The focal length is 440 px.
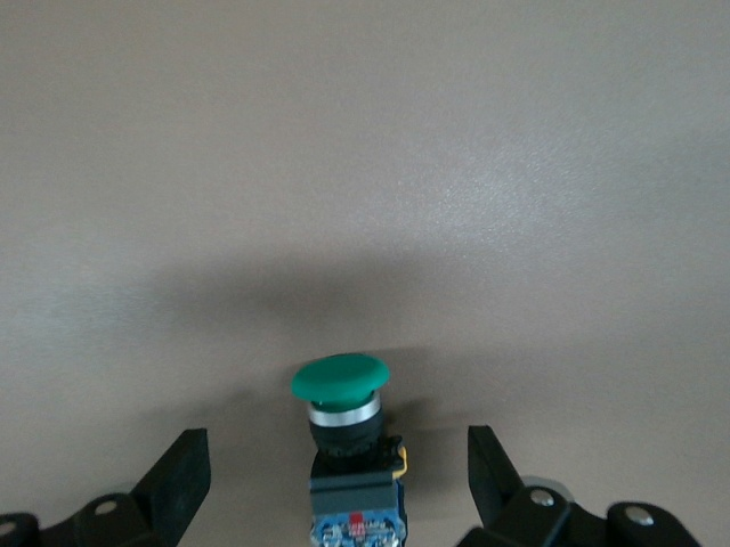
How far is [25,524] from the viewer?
0.097 meters

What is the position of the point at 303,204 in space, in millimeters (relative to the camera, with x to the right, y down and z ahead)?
(-27, -30, 189)

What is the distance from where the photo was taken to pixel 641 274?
183 millimetres

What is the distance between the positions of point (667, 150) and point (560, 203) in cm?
4.8

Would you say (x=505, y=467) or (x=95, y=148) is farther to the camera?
(x=95, y=148)

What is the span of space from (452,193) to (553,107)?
54mm

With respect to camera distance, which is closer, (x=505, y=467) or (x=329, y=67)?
(x=505, y=467)

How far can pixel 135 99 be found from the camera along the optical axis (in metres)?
0.190

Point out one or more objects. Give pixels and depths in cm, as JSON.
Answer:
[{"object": "button", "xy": [342, 393], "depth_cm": 16.4}]

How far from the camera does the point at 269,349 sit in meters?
0.194

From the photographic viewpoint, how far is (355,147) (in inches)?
7.32

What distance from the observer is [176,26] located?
0.187 m

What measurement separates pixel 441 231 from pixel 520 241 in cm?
3.3

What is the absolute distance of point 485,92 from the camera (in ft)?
0.596

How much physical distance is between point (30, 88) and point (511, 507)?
24.4cm

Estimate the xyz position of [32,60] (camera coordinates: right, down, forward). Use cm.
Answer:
(-14.6, -9.4, 19.1)

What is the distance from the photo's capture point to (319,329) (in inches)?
7.55
